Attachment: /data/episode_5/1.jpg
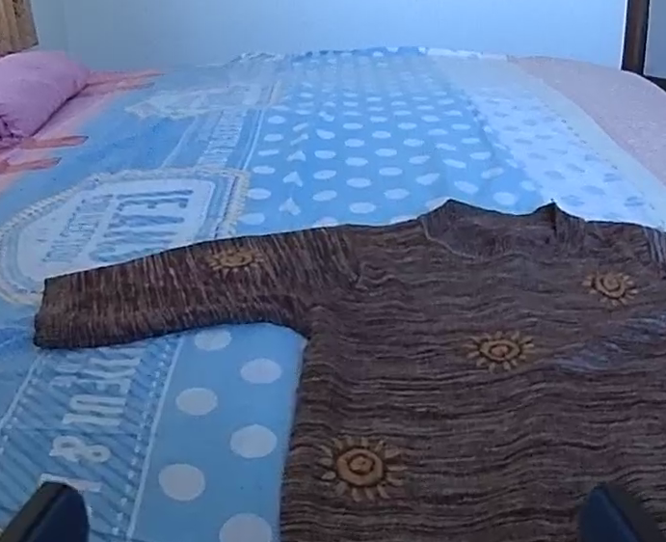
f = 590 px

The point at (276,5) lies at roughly 224.8 centimetres from the camera.
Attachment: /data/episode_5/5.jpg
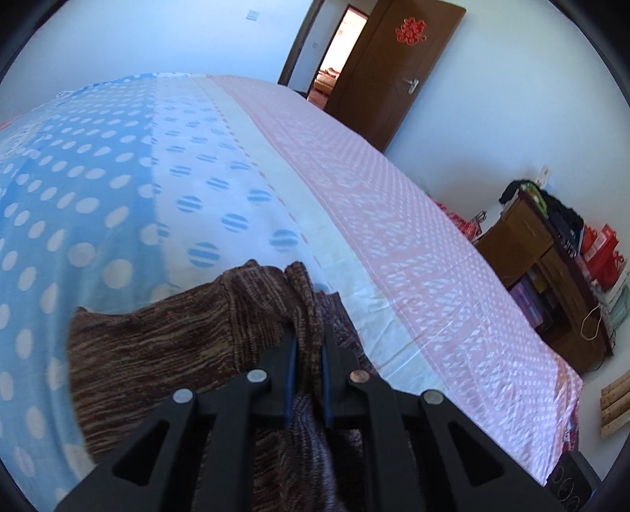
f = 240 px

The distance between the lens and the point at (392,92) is 165.0 centimetres.
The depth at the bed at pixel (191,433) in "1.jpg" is 37.9 centimetres.
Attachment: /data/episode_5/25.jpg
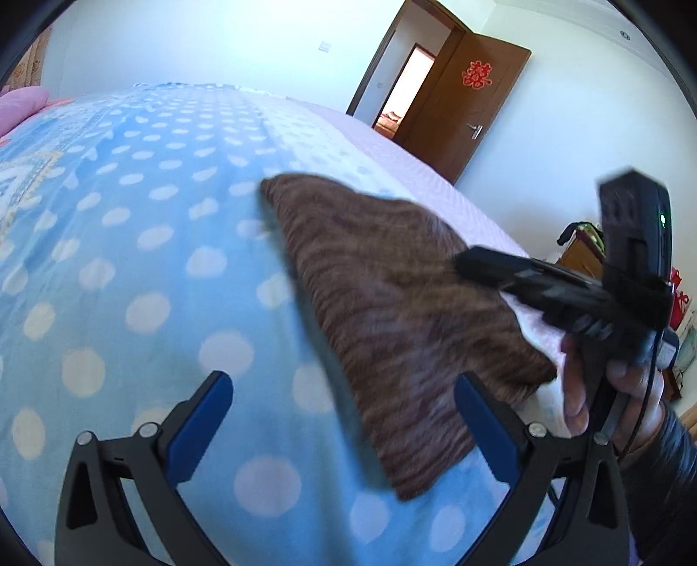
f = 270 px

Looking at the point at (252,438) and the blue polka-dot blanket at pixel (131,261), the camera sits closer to the point at (252,438).
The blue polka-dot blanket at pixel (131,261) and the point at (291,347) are 13.0 centimetres apart.
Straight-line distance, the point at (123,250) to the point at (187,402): 14.4 centimetres.
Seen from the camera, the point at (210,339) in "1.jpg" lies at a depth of 47.0 centimetres.
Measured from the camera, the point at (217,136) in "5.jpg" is 36.2 centimetres away.
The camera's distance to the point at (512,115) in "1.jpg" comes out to 99.4 centimetres.
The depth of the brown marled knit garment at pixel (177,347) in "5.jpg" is 13.4 centimetres.
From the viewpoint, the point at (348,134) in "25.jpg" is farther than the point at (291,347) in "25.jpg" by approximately 50.3 centimetres.
